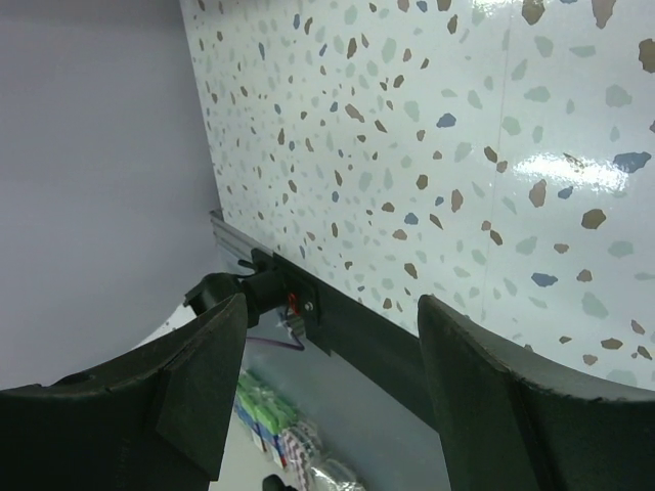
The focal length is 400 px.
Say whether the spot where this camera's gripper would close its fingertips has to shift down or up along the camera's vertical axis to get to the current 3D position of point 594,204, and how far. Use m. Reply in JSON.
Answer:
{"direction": "up", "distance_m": 0.049}

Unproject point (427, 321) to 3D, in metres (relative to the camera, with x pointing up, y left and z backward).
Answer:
(-0.023, -0.030, -0.131)

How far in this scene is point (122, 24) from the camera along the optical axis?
64.7 cm

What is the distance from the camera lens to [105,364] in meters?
0.080

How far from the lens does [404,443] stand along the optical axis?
52.9 centimetres

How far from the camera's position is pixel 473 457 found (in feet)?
0.291

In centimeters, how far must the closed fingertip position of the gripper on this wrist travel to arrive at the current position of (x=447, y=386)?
5.5

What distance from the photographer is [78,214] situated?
0.696 m

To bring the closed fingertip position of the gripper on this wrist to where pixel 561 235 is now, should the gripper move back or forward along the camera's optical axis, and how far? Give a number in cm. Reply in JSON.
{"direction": "forward", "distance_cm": 13.2}

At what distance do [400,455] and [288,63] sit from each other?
1.731 feet

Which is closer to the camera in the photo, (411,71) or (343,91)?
(411,71)

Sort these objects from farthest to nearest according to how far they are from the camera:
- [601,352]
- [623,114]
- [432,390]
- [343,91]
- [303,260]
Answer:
[303,260] → [343,91] → [601,352] → [623,114] → [432,390]

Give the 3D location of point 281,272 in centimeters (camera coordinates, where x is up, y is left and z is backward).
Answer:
(-3.3, 8.6, -64.4)

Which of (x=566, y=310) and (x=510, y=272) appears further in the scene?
(x=510, y=272)

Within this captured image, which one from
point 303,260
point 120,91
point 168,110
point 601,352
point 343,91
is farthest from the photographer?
point 168,110

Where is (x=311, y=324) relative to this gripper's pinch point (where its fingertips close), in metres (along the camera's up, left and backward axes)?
(-0.096, 0.036, -0.481)

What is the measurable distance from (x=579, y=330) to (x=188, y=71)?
0.737m

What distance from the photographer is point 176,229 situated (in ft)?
2.683

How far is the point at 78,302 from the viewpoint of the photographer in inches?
29.25

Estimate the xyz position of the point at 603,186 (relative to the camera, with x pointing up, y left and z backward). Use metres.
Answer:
(0.041, -0.168, -0.250)

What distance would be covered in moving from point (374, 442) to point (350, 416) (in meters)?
0.054

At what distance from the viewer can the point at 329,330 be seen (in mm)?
596

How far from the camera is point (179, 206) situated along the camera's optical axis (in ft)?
2.642

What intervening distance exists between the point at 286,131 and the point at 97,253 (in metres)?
0.461

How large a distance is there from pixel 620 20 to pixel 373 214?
264 millimetres

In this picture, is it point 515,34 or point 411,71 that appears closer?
point 515,34

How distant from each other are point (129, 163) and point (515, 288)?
2.228 feet
